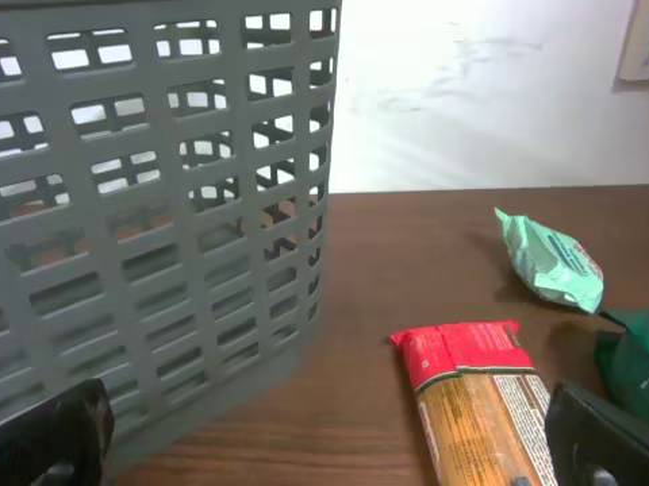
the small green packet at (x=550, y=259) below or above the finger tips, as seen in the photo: Above
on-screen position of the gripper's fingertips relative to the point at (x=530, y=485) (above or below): Above
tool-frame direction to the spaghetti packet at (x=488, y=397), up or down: Down
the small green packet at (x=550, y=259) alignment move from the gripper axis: Right 18.5 cm; down 9.6 cm
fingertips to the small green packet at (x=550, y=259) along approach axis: 25.9 cm
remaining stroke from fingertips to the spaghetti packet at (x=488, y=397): 12.4 cm
